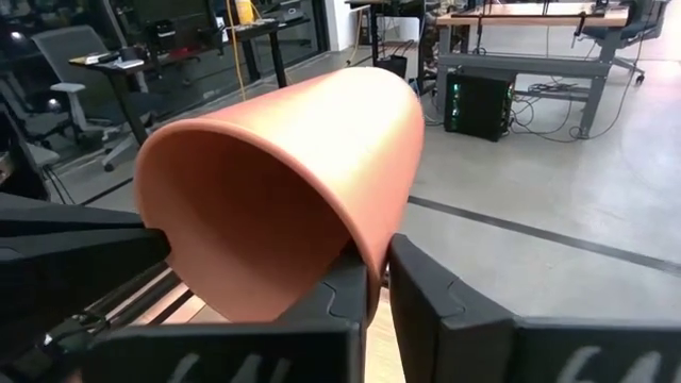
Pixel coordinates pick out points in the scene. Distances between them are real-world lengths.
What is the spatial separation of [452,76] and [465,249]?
1718 mm

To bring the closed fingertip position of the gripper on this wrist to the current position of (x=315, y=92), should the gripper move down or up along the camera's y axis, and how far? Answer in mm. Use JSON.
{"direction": "up", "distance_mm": 56}

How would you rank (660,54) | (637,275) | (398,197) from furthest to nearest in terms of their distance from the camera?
(660,54) → (637,275) → (398,197)

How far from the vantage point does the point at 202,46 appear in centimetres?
241.2

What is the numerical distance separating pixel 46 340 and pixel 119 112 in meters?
3.109

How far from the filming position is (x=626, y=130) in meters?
2.749

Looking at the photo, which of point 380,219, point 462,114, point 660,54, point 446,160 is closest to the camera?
point 380,219

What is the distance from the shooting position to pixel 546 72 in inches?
111.67

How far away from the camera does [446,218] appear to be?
6.755 ft

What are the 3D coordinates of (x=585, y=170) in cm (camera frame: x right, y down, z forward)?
(161.0, -14.3, 233.4)

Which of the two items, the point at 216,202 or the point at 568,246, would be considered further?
the point at 568,246

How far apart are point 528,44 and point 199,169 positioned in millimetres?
3844

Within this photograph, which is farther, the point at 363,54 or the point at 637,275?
the point at 363,54

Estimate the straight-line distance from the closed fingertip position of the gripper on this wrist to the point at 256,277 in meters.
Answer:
0.069

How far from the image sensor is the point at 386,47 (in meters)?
4.836

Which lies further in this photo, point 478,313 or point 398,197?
point 398,197

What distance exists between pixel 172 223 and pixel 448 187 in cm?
230.4

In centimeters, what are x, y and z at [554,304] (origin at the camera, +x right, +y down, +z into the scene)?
(89.6, 49.0, 149.3)

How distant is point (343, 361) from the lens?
3.6cm

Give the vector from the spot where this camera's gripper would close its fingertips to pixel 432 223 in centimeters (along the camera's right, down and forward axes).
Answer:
(48.3, 17.0, 192.4)

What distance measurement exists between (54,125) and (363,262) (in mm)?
4206

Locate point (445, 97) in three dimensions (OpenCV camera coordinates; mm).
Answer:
(920, -895, 3285)

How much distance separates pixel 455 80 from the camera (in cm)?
293.5

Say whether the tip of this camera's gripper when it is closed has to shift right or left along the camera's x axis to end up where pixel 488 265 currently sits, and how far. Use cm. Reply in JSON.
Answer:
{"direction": "right", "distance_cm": 69.0}

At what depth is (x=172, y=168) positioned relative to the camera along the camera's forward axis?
12.6 centimetres

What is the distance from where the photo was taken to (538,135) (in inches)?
110.41

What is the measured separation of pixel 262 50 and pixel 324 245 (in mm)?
5584
